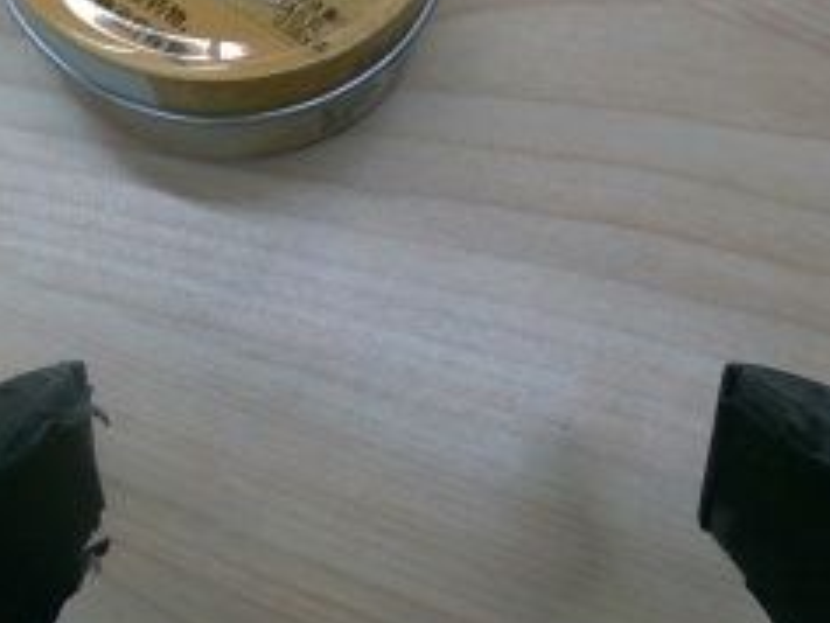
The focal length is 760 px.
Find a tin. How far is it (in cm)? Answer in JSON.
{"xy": [222, 22], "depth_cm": 10.4}
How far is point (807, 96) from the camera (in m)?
0.133
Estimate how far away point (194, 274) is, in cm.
12.1
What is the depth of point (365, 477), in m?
0.115
